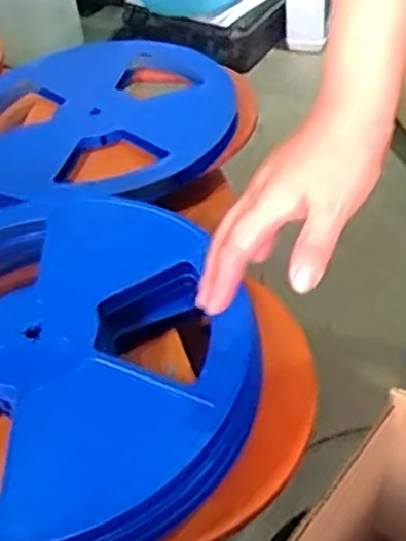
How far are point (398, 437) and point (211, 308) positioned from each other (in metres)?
0.220

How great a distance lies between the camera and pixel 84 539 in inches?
18.82

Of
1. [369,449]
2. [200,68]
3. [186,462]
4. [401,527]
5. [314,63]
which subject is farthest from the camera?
[314,63]

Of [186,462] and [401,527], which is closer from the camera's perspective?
[186,462]

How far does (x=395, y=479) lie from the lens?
0.638 meters

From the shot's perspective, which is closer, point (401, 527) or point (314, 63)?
point (401, 527)

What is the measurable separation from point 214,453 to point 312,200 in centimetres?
19.2

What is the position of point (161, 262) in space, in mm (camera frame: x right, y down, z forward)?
(-34, -7, 620)

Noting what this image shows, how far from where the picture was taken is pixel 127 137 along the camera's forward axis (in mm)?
830

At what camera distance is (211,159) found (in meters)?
0.786

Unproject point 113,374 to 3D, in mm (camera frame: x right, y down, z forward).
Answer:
(-64, 73, 551)

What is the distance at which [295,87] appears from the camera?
2.018 meters

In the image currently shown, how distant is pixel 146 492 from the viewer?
0.490m

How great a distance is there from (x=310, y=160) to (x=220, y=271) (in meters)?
0.090

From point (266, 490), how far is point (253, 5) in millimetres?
1544

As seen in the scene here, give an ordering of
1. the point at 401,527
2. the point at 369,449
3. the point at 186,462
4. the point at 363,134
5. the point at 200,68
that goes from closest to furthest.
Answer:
the point at 363,134, the point at 186,462, the point at 369,449, the point at 401,527, the point at 200,68

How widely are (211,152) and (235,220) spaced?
0.335 metres

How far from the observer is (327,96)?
0.437m

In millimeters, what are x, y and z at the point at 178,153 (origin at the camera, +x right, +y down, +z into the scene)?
(-26, -124, 785)

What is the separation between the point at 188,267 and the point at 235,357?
4.32 inches

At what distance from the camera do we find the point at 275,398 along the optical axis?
564 millimetres

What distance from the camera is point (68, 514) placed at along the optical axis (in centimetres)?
48.4

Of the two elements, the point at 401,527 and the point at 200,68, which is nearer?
the point at 401,527
